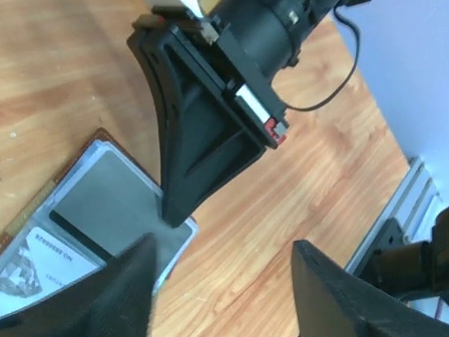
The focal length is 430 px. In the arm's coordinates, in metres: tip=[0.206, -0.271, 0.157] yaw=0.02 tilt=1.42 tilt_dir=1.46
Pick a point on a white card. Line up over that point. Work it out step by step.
White card: pixel (46, 265)
Where the gripper would land: (56, 316)
Error right in the picture ≈ -0.017 m
Error up in the picture ≈ 0.023 m
Picture right, in the arm's axes = (cos(yaw), sin(yaw)) = (cos(0.02), sin(0.02)) = (1.000, 0.020)
Picture up, in the arm's axes = (-sin(yaw), cos(yaw)) = (-0.020, 1.000)
Move = error right × picture right + error up × picture up = -0.017 × (1.000, 0.020) + 0.023 × (-0.020, 1.000) = (-0.017, 0.023) m
Target = tip + move = (0.206, -0.271) + (-0.017, 0.023) = (0.189, -0.248) m
Length of the move = √((-0.017)² + 0.023²) = 0.029 m
Lined up to begin with (within 0.02 m)? 0.029 ≥ 0.02, so no
